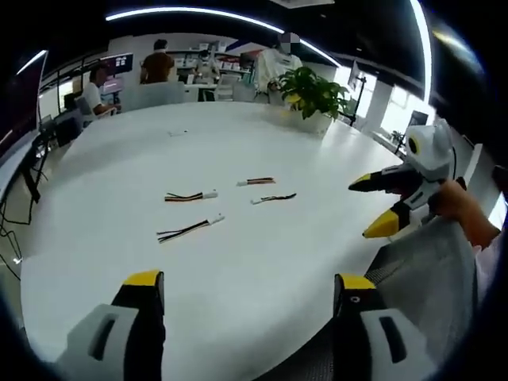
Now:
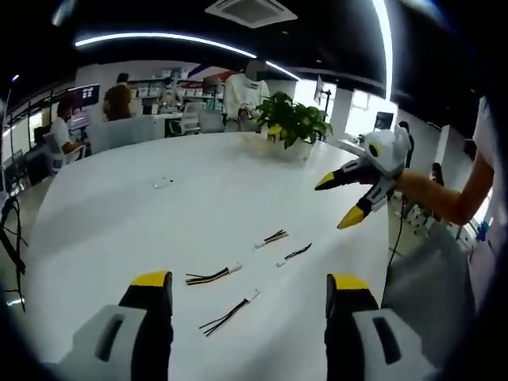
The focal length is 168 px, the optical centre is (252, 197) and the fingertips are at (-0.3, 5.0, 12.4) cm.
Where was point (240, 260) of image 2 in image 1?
[216, 189]
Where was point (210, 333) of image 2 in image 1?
[163, 241]
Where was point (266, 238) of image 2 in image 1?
[250, 179]
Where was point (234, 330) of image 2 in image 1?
[186, 243]
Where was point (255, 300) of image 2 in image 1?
[217, 224]
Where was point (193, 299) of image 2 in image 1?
[163, 212]
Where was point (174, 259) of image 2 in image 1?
[163, 182]
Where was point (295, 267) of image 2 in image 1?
[271, 208]
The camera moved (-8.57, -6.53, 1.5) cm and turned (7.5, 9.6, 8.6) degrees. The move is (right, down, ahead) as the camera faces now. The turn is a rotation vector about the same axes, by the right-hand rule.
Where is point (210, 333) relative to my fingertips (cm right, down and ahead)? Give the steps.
In image 1: (163, 241)
Lens distortion: noticeable, but triangulation still works here
Corrected for the turn = (163, 241) rotated by (-7.5, -9.6, -8.6) degrees = (128, 290)
Shift in x = 128 - 210 = -82 px
Pixels from centre = 128 - 252 = -124 px
Depth = (focal length · move right - pixels from centre · move ahead) / shift = (168 · (-8.57) - (-124) · 1.5) / (-82) = (-1439.76 - (-186)) / (-82) = -1253.76 / (-82) = 15.3 cm
Right of the camera ≈ -5.1 cm
Down from the camera ≈ 17.0 cm
Offset = (right, down, depth) - fingertips = (-5.1, 17.0, 15.3) - (-0.3, 5.0, 12.4) = (-4.8, 12.0, 2.9) cm
Between the fingers? no
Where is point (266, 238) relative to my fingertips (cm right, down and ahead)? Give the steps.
In image 1: (250, 179)
Lens distortion: small
Corrected for the turn = (250, 179) rotated by (-7.5, -9.6, -8.6) degrees = (221, 204)
Shift in x = 221 - 266 = -45 px
Pixels from centre = 221 - 252 = -31 px
Depth = (focal length · move right - pixels from centre · move ahead) / shift = (168 · (-8.57) - (-31) · 1.5) / (-45) = (-1439.76 - (-46.5)) / (-45) = -1393.26 / (-45) = 31.0 cm
Right of the camera ≈ 2.7 cm
Down from the camera ≈ 7.7 cm
Offset = (right, down, depth) - fingertips = (2.7, 7.7, 31.0) - (-0.3, 5.0, 12.4) = (3.0, 2.7, 18.6) cm
Between the fingers? no
